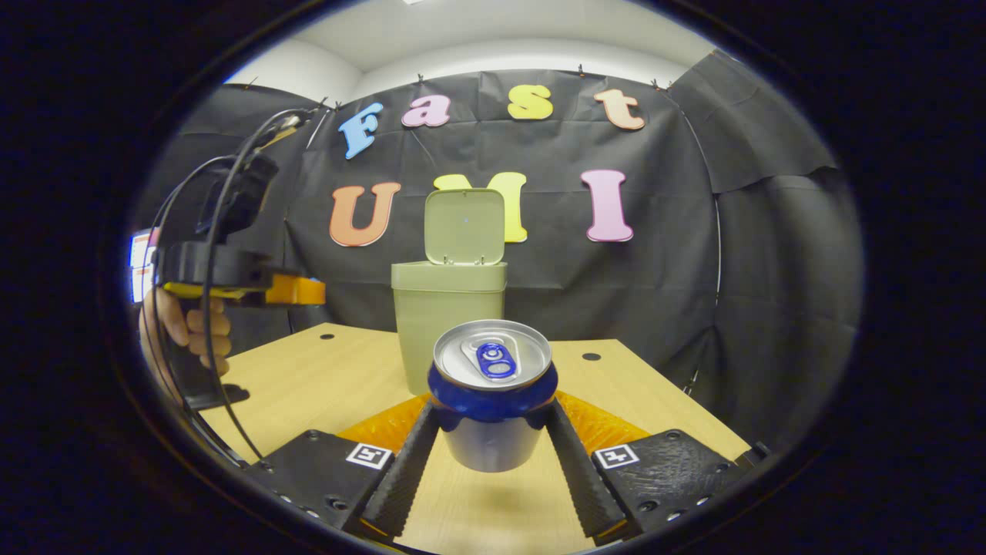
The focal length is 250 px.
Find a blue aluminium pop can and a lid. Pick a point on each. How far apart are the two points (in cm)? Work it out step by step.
Blue aluminium pop can: pixel (491, 375), depth ≈ 9.7 cm
Lid: pixel (464, 210), depth ≈ 54.9 cm
Gap in the image plane ≈ 25.2 cm
Depth gap = 54.9 - 9.7 = 45.2 cm
Straight-line distance = sqrt(gap in the image plane^2 + depth gap^2) = sqrt(25.2^2 + 45.2^2) = 51.8 cm
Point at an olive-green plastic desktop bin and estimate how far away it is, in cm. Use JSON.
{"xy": [450, 286], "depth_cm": 38.6}
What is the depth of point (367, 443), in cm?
7.1
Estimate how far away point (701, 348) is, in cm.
71.6
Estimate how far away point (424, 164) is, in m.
0.845
